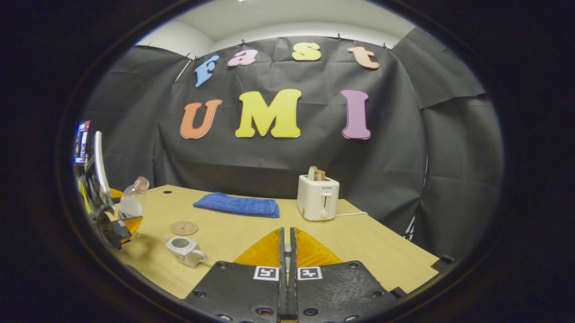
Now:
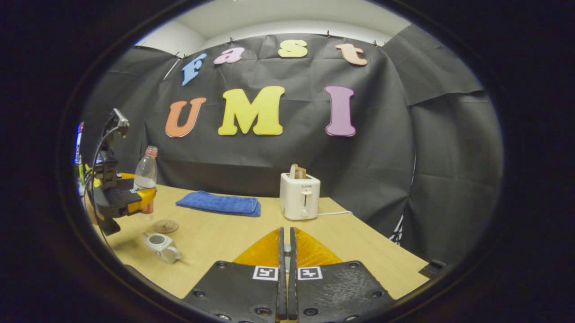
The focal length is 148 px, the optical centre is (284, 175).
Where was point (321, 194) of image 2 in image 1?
[339, 196]
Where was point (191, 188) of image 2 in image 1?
[208, 189]
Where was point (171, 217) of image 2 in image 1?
[190, 219]
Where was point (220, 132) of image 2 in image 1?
[237, 134]
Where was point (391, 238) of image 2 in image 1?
[404, 237]
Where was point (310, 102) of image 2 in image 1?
[326, 105]
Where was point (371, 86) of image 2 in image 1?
[384, 89]
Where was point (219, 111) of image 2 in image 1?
[236, 114]
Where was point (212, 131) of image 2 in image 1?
[229, 133]
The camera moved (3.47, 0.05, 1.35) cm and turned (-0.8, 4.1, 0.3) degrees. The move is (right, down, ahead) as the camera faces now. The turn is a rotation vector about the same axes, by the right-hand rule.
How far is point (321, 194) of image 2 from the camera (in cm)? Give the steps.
In image 1: (339, 196)
Lens distortion: small
Corrected for the turn = (339, 196) rotated by (0.8, -4.1, -0.3) degrees = (327, 193)
Disparity in x = 327 - 321 = 6 px, too small to triangulate
Estimated depth: about 72.3 cm
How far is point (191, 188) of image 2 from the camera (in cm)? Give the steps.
In image 1: (208, 189)
Lens distortion: too large to triangulate
Estimated depth: about 73.2 cm
